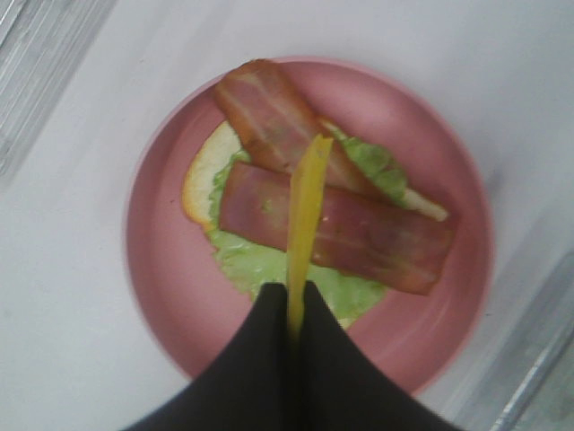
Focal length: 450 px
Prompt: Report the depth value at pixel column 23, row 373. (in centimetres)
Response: ~28.8 cm

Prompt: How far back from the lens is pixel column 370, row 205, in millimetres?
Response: ~244 mm

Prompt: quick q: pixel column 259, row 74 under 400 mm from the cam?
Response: yes

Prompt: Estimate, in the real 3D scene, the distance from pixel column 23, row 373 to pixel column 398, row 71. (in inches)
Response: ~11.9 in

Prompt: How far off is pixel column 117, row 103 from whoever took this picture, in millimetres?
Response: ~280 mm

